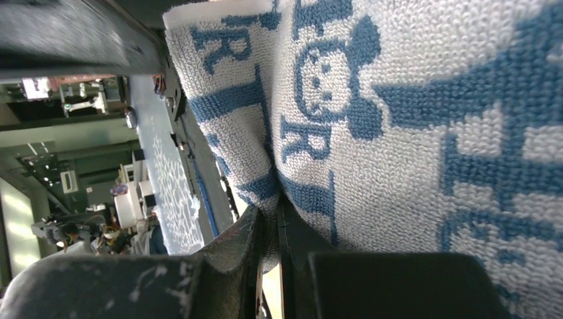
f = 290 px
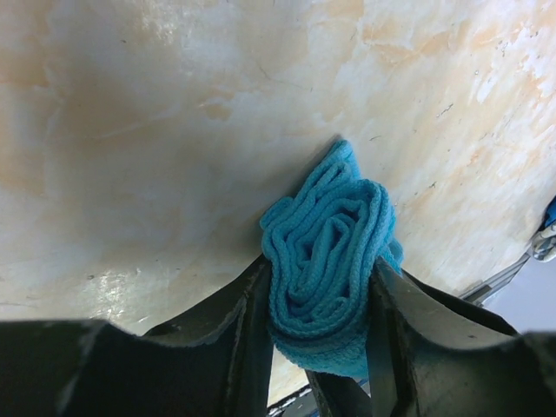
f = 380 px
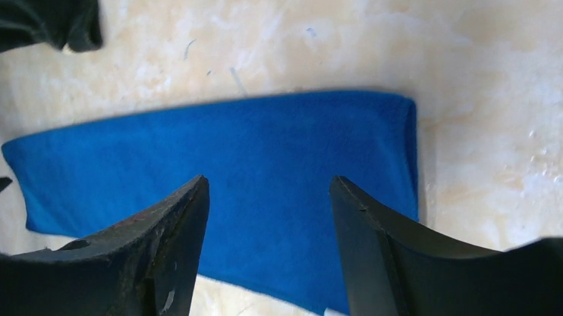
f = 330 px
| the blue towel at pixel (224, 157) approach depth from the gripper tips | 70 millimetres |
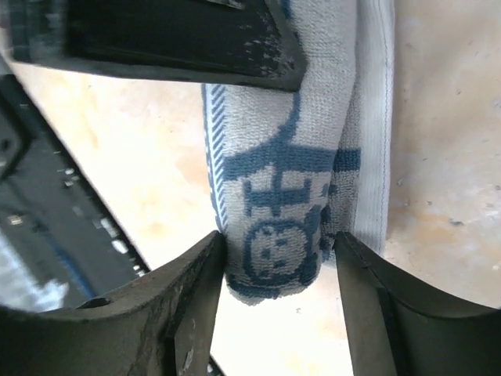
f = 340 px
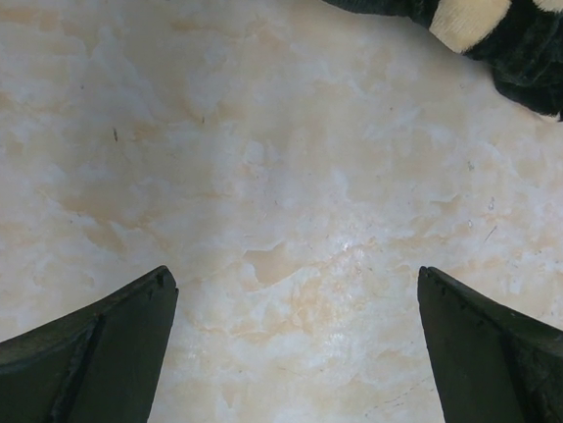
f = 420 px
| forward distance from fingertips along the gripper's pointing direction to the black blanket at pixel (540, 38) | 161 millimetres |
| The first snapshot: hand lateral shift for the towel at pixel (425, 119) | right by 35 millimetres |
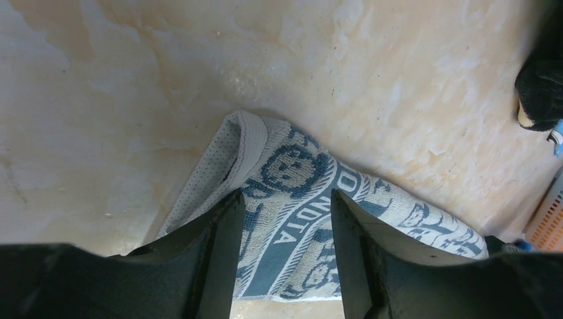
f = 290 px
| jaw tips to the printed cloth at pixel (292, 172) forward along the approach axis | 8 millimetres |
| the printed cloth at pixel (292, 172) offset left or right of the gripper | right by 3 millimetres |
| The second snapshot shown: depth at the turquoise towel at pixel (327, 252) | 129 millimetres |
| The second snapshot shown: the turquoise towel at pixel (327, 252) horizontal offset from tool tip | right by 3 millimetres |
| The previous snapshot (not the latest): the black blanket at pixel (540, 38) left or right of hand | right |
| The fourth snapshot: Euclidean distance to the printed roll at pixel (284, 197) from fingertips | 29 millimetres |
